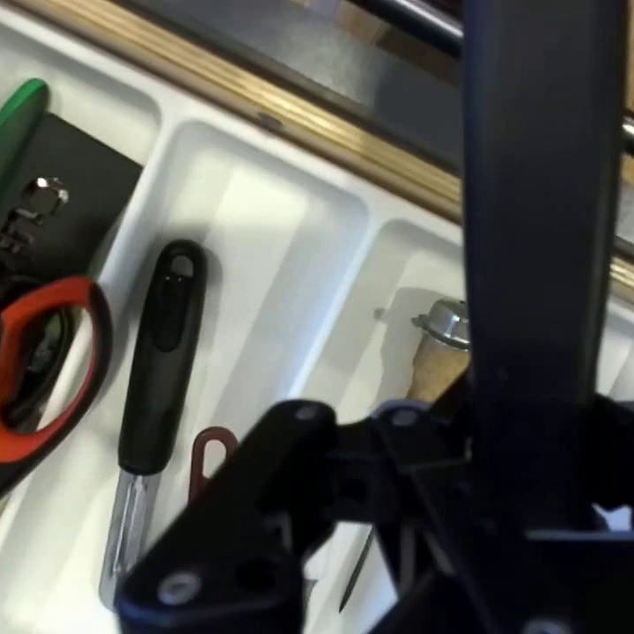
I need the width of the black handle at pixel (x=160, y=362).
Answer:
Somewhere near 2.6 centimetres.
In the real world, how long is the black handle at pixel (x=160, y=362)?
Answer:
About 11.5 centimetres, I think.
Distance of the black handle at pixel (x=160, y=362) from the lens?
Answer:
Close to 30.6 centimetres.
